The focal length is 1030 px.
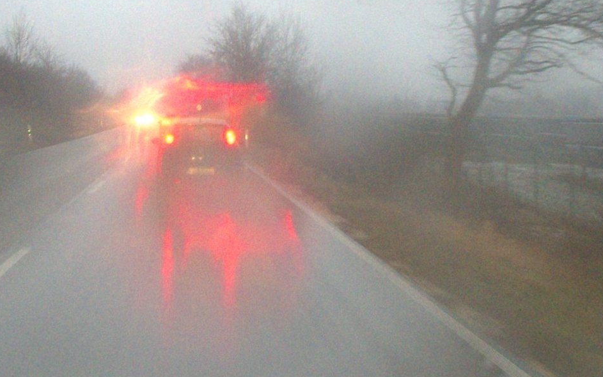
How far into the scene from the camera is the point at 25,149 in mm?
43977

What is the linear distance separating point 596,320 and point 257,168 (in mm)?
10958

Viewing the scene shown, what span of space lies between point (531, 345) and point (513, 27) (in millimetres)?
19533

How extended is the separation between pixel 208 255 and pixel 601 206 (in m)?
6.70

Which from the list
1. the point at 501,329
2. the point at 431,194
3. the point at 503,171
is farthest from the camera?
the point at 431,194

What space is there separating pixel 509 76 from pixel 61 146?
917 inches

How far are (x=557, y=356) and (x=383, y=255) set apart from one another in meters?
4.90

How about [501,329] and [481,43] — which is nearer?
[501,329]

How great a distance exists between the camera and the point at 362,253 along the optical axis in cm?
1206

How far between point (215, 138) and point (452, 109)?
452 inches

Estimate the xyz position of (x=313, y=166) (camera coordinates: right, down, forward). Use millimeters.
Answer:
(453, -839, 40601)

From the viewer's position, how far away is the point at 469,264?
423 inches

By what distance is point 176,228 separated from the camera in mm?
18406

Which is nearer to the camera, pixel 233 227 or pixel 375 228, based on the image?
pixel 375 228

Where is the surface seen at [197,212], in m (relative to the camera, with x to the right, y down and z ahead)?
(-1.86, 0.42, 18.53)

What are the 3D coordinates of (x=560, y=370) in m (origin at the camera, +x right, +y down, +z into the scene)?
(1.63, 1.09, 6.79)

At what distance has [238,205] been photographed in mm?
18654

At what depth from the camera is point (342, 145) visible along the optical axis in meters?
36.4

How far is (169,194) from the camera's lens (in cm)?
1845

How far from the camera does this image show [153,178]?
18.4m

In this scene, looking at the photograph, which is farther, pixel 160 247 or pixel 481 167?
pixel 481 167

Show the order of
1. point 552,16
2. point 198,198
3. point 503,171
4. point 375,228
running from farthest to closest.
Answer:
point 503,171 > point 552,16 > point 198,198 > point 375,228

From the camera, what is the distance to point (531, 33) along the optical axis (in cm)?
2935
